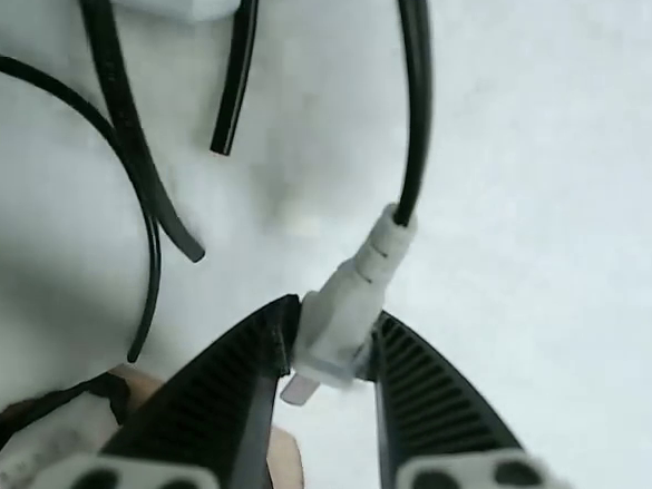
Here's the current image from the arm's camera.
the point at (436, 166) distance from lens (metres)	0.135
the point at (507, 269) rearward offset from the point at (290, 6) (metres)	0.030
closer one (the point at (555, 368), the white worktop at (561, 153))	white worktop at (561, 153)
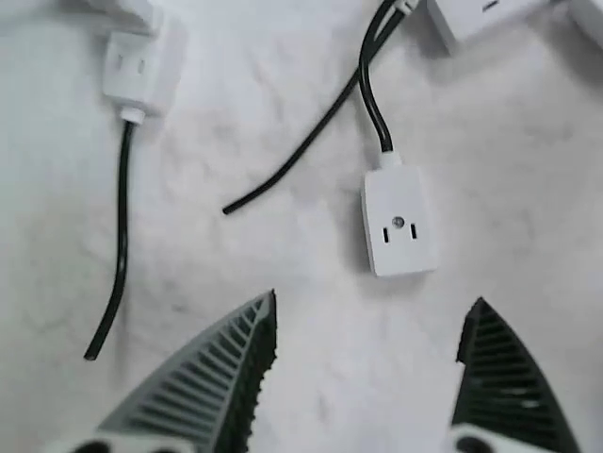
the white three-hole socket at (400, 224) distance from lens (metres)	0.186
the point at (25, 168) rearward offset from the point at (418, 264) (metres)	0.032
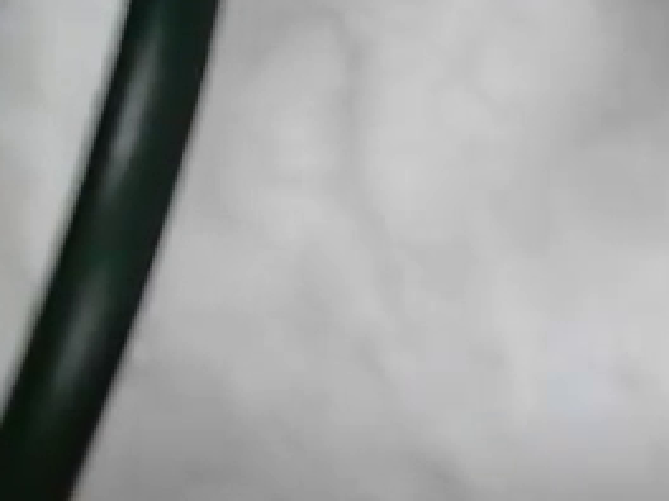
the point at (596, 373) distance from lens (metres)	0.135
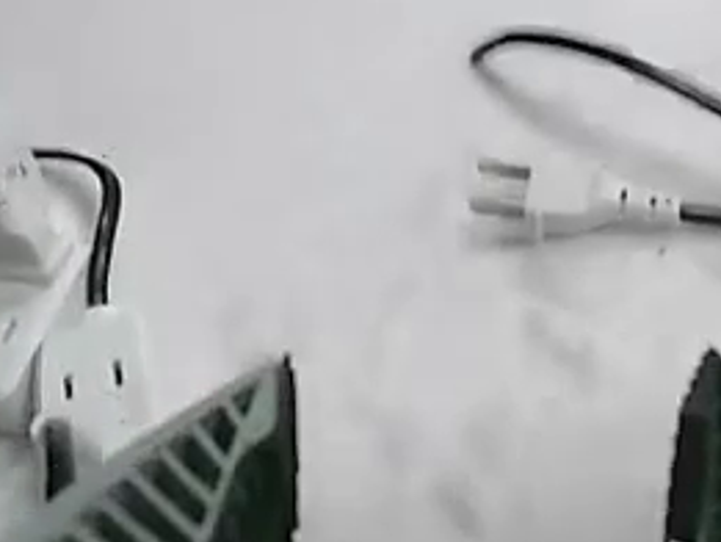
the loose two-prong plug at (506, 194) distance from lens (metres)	0.303
